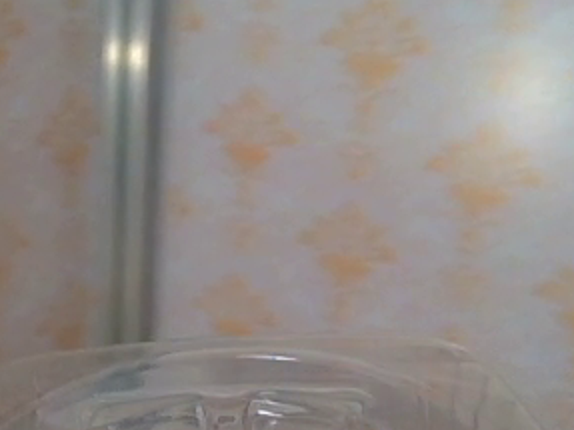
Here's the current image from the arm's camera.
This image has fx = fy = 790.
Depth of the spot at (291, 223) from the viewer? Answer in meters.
0.500
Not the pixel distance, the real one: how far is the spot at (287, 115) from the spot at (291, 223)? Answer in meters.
0.067
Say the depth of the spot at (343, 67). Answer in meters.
0.466
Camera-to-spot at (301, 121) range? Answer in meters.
0.483
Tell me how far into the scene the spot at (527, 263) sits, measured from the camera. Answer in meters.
0.447
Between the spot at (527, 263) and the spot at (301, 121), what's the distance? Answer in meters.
0.154
